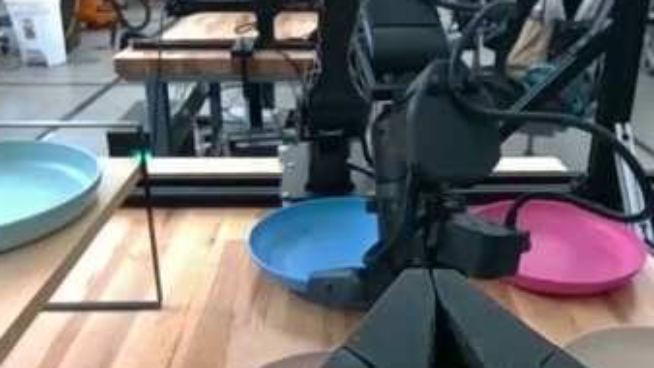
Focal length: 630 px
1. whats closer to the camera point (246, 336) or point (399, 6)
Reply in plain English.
Point (399, 6) is nearer the lens.
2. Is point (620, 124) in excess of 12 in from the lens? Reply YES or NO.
YES.
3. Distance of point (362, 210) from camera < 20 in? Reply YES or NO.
NO.
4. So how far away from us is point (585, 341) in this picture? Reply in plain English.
Estimated at 19.5 in.
